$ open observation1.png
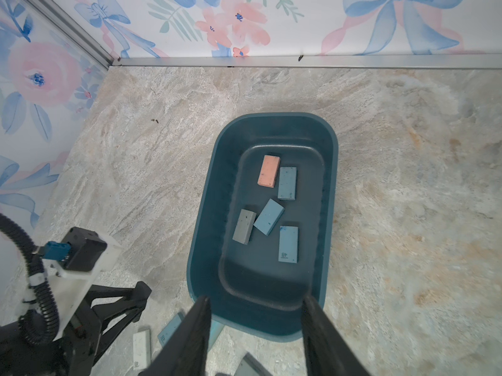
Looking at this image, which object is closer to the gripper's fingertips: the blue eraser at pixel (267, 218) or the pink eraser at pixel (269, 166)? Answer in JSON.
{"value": "blue eraser"}
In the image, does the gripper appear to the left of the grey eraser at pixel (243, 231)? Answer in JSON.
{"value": false}
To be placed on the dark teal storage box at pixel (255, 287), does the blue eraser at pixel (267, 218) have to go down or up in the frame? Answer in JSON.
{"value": "down"}
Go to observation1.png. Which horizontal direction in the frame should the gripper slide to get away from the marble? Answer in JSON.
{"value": "left"}
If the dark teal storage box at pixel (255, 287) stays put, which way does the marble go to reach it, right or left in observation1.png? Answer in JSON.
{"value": "left"}
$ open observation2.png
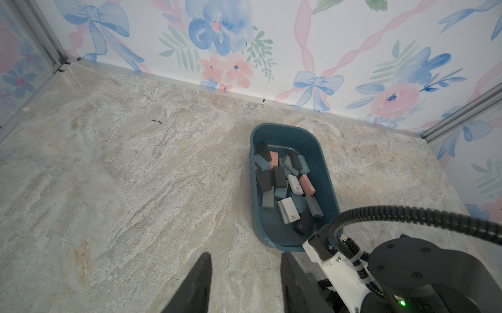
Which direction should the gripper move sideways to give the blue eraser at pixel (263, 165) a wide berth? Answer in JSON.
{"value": "left"}
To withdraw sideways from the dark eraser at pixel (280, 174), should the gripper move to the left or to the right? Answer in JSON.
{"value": "left"}
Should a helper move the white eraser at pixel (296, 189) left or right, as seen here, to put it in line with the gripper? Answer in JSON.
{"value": "left"}
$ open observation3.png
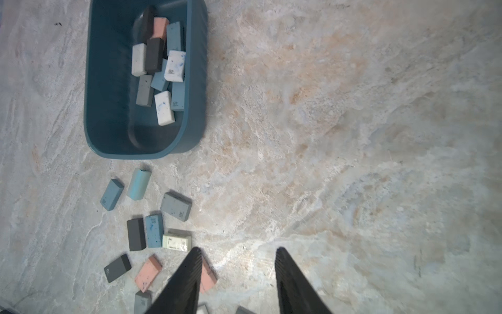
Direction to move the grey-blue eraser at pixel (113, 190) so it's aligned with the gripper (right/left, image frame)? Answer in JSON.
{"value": "right"}
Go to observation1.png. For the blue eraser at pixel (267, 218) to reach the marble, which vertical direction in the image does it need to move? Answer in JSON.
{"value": "down"}
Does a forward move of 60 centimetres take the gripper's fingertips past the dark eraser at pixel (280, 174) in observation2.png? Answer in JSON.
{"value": true}
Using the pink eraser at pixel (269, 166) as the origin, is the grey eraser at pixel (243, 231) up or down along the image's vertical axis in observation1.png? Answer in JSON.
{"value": "down"}
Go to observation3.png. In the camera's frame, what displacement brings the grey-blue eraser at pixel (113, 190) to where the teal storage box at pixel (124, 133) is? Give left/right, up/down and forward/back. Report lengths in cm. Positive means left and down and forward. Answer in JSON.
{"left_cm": -2.4, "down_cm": -8.6, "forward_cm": -1.0}
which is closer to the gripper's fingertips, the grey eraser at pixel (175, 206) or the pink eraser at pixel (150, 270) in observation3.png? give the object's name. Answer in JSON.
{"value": "grey eraser"}
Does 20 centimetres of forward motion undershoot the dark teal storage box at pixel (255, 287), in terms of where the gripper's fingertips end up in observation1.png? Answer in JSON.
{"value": false}
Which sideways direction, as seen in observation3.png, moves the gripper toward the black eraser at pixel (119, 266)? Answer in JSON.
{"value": "left"}
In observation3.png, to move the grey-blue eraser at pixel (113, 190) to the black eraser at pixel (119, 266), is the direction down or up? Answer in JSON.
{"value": "down"}
